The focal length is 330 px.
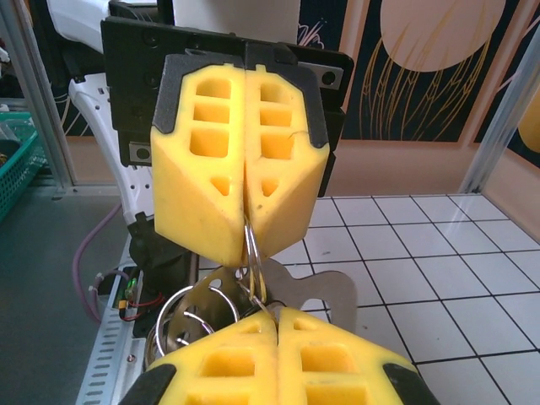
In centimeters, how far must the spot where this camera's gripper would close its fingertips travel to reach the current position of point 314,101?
7.1

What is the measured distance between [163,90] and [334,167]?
0.750 metres

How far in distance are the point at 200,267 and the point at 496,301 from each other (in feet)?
1.665

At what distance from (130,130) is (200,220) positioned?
0.081 metres

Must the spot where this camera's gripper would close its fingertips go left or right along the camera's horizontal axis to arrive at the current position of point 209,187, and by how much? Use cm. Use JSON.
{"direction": "left", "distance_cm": 1.7}

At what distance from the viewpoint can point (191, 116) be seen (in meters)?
0.094

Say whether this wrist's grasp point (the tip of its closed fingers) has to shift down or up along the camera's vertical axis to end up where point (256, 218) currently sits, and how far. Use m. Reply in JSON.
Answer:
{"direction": "up", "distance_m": 0.031}

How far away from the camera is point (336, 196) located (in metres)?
0.861

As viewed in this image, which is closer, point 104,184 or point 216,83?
point 216,83

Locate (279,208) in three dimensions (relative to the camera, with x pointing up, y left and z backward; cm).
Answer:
(-0.1, -0.3, -8.4)

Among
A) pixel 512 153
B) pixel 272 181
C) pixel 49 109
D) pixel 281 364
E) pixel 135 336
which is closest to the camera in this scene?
pixel 281 364

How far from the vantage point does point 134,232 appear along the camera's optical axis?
17.04 inches

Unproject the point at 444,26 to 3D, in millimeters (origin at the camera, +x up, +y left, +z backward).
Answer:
(361, -351, -664)

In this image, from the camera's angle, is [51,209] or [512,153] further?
[512,153]

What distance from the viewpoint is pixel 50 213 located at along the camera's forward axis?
0.656m

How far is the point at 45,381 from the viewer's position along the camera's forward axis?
1.327ft

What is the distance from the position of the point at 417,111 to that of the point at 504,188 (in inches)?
11.99

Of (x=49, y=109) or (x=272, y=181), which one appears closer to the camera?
(x=272, y=181)

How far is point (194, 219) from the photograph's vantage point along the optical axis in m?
0.088

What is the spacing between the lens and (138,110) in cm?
13.8

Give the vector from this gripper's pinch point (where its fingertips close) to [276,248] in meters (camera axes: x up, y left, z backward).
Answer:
(0.023, 0.000, 0.000)

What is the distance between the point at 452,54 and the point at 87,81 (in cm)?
69.8

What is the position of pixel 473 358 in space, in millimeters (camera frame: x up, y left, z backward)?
(-219, -294, -475)

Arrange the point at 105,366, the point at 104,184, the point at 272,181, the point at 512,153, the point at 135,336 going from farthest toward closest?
the point at 512,153 → the point at 104,184 → the point at 135,336 → the point at 105,366 → the point at 272,181

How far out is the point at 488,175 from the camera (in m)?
0.863

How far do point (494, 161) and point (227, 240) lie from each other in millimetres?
965

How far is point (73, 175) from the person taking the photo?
73.1 cm
